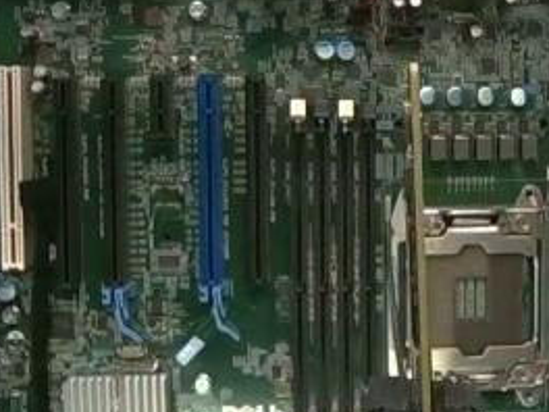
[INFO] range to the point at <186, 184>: 14.6 inches
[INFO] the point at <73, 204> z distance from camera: 14.5 inches
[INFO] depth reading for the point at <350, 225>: 14.5 inches
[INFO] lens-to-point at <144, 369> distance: 15.0 inches
